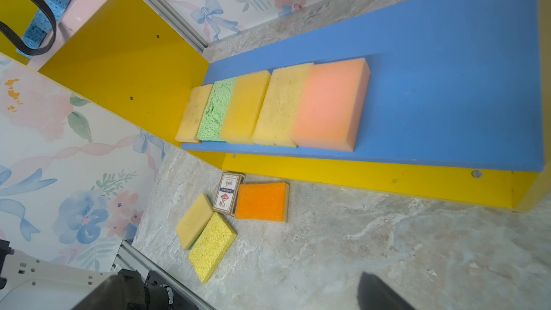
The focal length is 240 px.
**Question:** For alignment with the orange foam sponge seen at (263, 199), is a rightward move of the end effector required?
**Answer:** Yes

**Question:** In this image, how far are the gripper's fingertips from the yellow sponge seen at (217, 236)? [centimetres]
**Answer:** 45.0 centimetres

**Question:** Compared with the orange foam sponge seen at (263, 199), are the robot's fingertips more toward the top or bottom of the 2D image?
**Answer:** Bottom

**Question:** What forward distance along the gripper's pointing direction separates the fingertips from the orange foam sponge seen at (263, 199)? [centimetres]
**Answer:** 32.7 centimetres

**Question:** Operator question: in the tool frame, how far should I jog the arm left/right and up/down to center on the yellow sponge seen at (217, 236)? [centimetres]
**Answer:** 4.7 centimetres left, 30.4 centimetres down

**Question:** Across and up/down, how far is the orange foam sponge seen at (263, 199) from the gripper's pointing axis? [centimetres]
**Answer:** 4.7 centimetres right, 21.0 centimetres down

